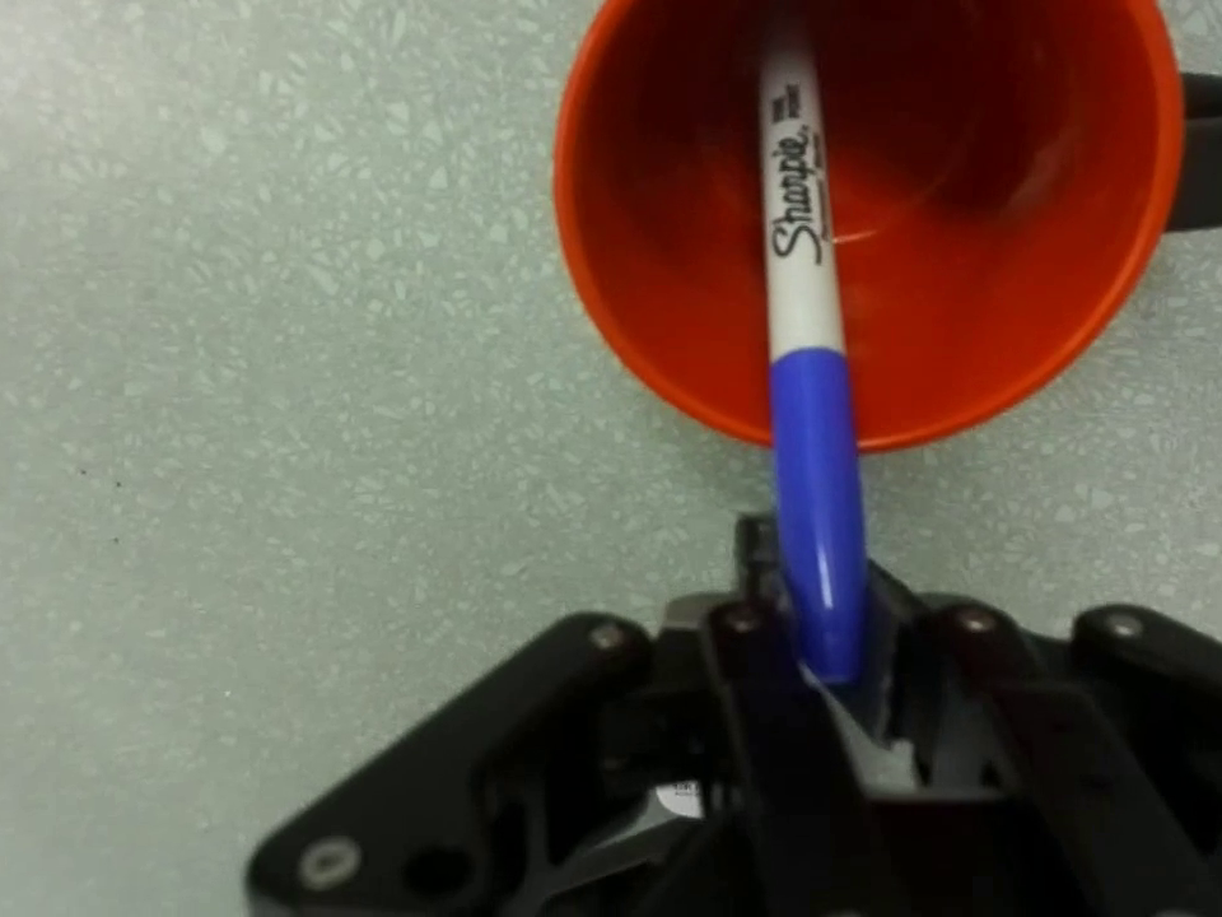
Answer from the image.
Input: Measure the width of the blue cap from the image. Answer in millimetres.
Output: Best guess: 14 mm.
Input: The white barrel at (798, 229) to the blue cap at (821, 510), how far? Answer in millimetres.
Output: I'd say 53 mm.
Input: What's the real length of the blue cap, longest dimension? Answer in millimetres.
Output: My estimate is 56 mm.
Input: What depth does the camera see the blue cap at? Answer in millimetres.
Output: The depth is 150 mm.
